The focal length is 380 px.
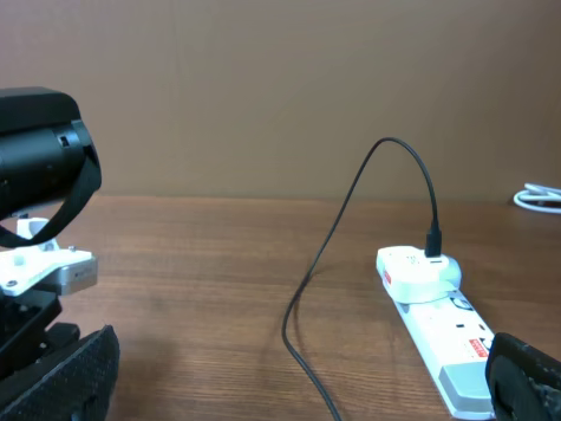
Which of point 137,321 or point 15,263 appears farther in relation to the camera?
point 137,321

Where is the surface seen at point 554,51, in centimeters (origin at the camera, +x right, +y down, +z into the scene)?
(38.2, -22.2, 50.7)

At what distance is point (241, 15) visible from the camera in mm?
538

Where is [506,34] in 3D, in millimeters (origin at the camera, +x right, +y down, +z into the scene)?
(312, -242, 506)

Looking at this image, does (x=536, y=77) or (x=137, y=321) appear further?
(x=536, y=77)

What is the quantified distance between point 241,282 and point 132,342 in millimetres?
128

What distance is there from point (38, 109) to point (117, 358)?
0.174m

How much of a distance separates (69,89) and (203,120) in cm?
21.4

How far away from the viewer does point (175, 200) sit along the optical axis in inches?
25.55

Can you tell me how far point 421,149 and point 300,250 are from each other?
0.262m

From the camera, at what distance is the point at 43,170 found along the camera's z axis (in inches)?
8.33

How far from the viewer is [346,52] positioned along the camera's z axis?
542mm

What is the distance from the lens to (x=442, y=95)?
551 mm

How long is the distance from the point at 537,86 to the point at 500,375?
58.9 centimetres

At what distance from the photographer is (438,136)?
22.75 inches

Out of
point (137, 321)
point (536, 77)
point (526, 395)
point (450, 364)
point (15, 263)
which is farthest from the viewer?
point (536, 77)

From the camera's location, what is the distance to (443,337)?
0.315 meters

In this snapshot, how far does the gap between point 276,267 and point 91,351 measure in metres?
0.379

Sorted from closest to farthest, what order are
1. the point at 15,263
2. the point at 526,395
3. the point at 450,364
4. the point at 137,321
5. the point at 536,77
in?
the point at 526,395, the point at 15,263, the point at 450,364, the point at 137,321, the point at 536,77

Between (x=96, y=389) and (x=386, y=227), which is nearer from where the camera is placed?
(x=96, y=389)

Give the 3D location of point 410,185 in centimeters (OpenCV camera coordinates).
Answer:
(21.4, -4.2, 61.8)

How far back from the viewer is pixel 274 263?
472 millimetres

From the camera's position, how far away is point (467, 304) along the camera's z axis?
352 millimetres
